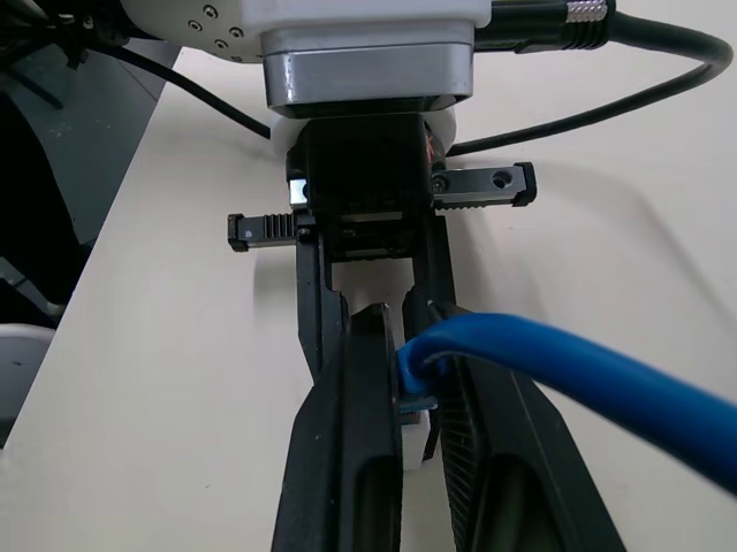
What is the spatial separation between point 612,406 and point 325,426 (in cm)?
3.7

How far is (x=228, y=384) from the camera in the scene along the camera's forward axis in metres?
0.183

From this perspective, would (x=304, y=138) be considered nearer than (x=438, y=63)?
No

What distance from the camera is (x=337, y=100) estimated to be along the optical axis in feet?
0.276

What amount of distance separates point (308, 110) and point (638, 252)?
0.172 m

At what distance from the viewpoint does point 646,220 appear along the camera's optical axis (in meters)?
0.206

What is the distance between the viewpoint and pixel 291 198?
0.433ft

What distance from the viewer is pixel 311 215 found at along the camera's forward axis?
13.1 centimetres

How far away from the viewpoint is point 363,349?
0.251ft

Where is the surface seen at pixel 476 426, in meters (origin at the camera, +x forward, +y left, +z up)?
(0.064, -0.016, -0.021)

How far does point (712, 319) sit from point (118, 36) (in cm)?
26.1

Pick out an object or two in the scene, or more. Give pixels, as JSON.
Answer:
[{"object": "cable", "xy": [552, 367]}]

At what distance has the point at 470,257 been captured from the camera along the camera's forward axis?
0.199 metres

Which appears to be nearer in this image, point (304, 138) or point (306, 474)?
point (306, 474)

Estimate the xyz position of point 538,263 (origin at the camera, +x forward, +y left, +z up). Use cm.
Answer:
(19.7, -7.6, 0.6)

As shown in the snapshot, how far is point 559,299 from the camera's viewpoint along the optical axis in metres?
0.189

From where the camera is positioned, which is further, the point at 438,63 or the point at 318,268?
the point at 318,268

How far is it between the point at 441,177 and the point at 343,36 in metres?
0.066
